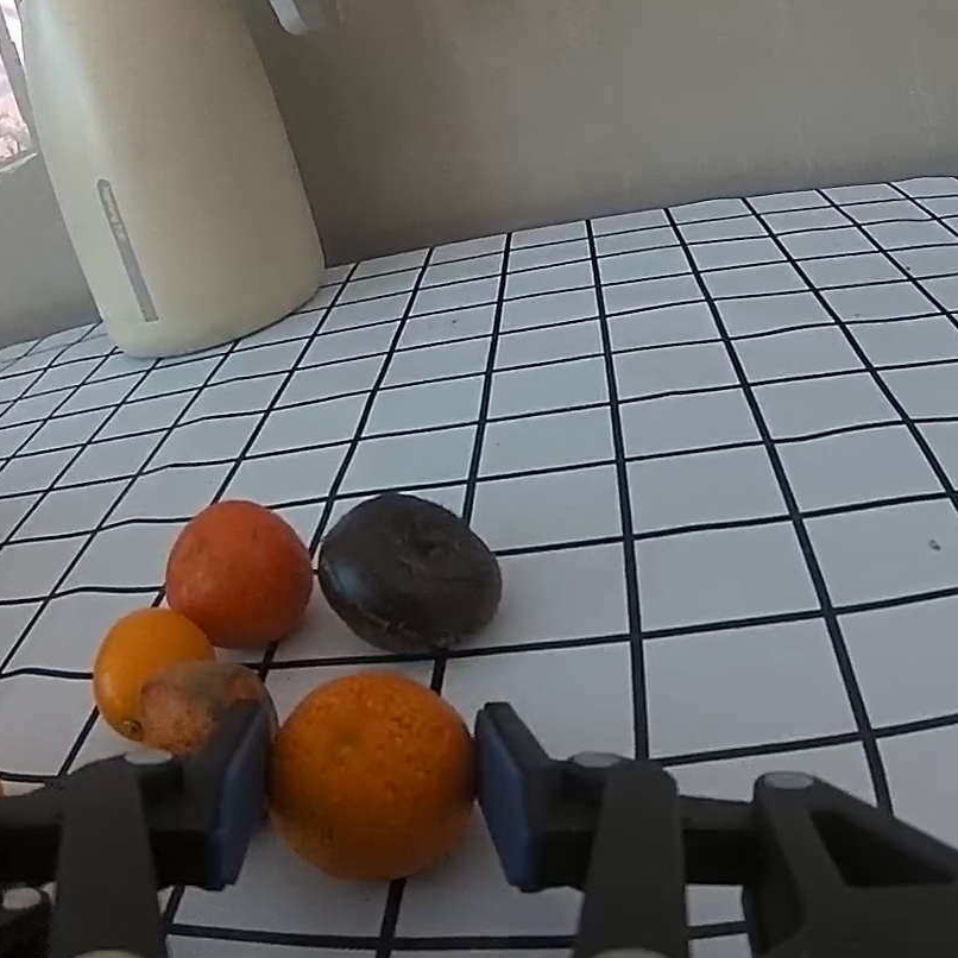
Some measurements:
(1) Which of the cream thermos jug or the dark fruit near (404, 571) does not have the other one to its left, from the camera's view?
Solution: the cream thermos jug
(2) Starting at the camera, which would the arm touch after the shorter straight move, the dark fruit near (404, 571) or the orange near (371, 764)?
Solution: the orange
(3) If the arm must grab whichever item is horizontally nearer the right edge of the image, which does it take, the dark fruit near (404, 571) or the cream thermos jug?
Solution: the dark fruit
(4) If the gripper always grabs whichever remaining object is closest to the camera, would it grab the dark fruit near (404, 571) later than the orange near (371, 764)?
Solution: yes
